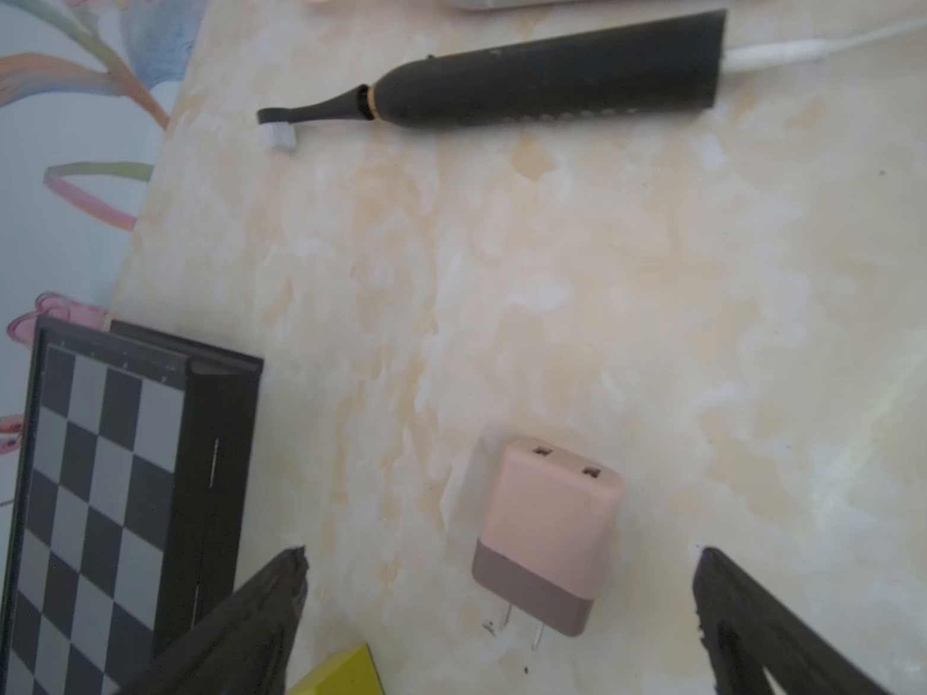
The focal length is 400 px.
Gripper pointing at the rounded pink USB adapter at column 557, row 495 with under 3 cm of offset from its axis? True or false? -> true
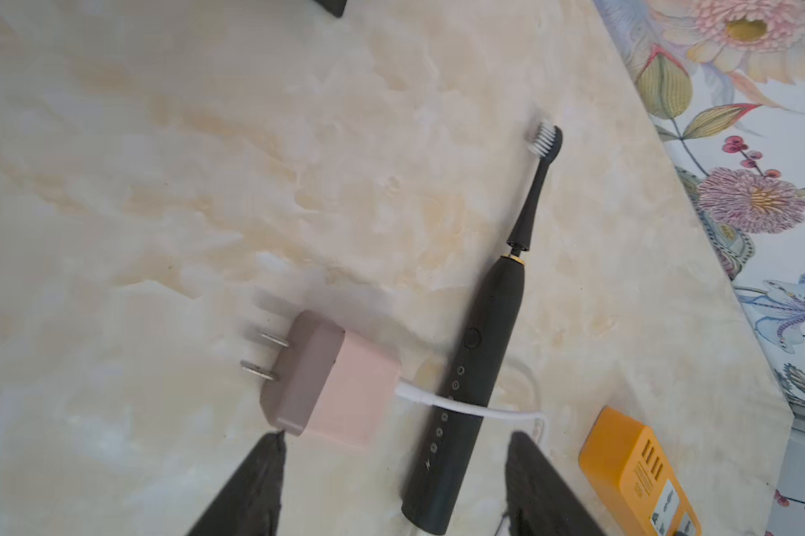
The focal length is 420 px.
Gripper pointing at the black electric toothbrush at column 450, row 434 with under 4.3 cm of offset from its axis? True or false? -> false
